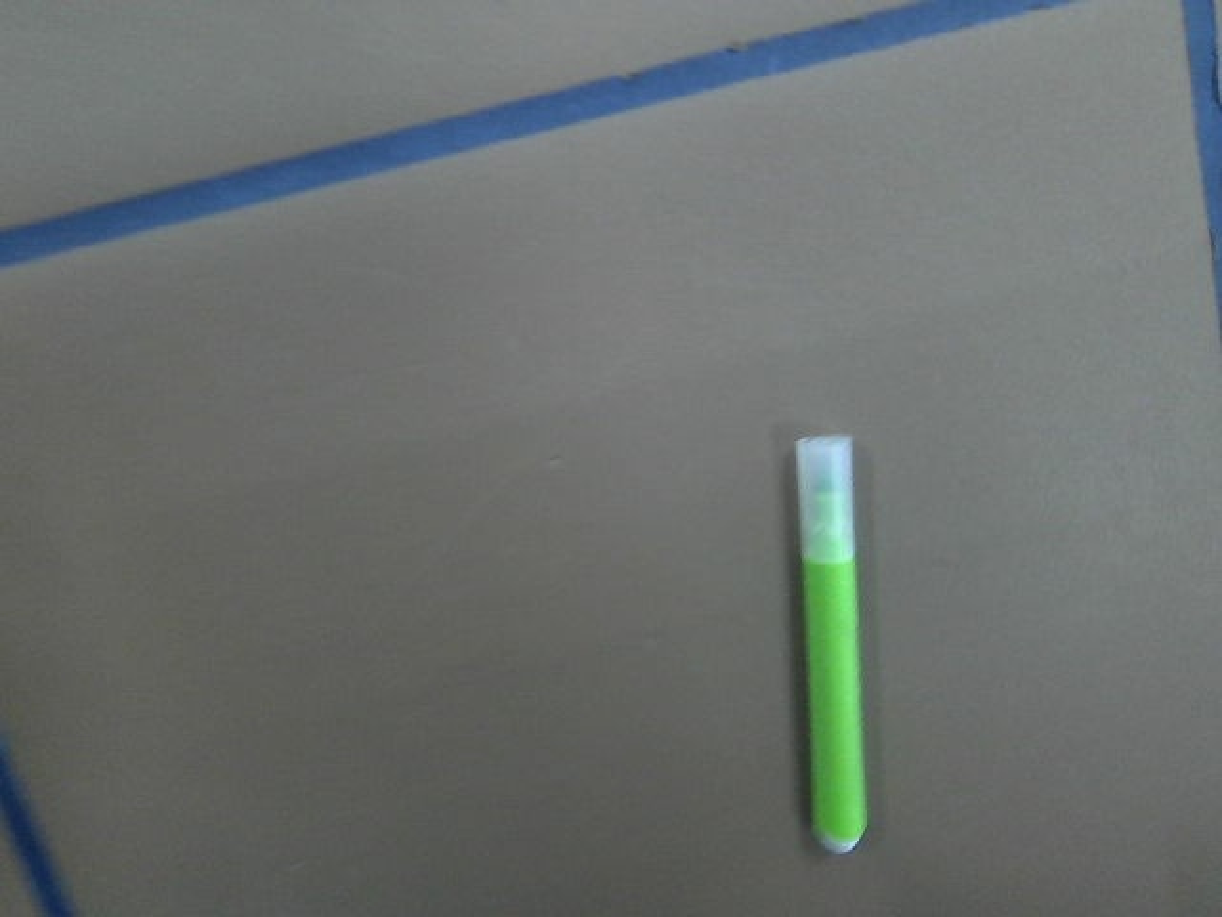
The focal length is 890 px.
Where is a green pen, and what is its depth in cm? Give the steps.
Location: (825, 457)
Edges: (806, 646), (858, 643)
Apparent size = sqrt((858 - 806)**2 + (646 - 643)**2) = 52 px
Physical size ~ 1.6 cm
Depth = focal length * physical size / apparent size = 890 * 1.6 / 52 = 27.4 cm
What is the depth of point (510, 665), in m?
0.280
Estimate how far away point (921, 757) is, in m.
0.294
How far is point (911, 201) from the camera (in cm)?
26.0
